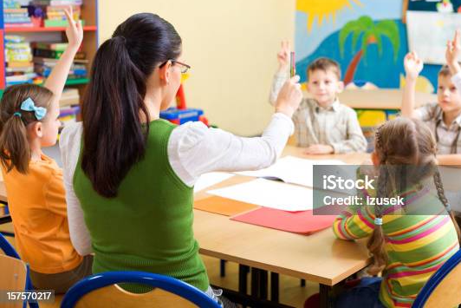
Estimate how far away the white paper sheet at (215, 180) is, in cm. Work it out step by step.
Edge pixels: (193, 191), (234, 174)
Actual span ≈ 16.6 cm
Apparent span = √((234 - 193)² + (191 - 174)²) = 44 px
Focal length ≈ 680 px
Depth = focal length × actual span / apparent span = 680 × 16.6 / 44 = 256.5 cm
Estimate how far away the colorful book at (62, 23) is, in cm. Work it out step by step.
Edge pixels: (43, 22), (84, 24)
Actual span ≈ 23.8 cm
Apparent span = √((84 - 43)² + (24 - 22)²) = 41 px
Depth = focal length × actual span / apparent span = 680 × 23.8 / 41 = 394.7 cm
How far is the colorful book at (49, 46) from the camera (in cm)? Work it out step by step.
Edge pixels: (31, 45), (66, 47)
Actual span ≈ 20.9 cm
Apparent span = √((66 - 31)² + (47 - 45)²) = 35 px
Depth = focal length × actual span / apparent span = 680 × 20.9 / 35 = 406.1 cm
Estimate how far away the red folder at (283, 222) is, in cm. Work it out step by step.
Edge pixels: (231, 218), (332, 224)
Actual span ≈ 31.1 cm
Apparent span = √((332 - 231)² + (224 - 218)²) = 101 px
Depth = focal length × actual span / apparent span = 680 × 31.1 / 101 = 209.4 cm
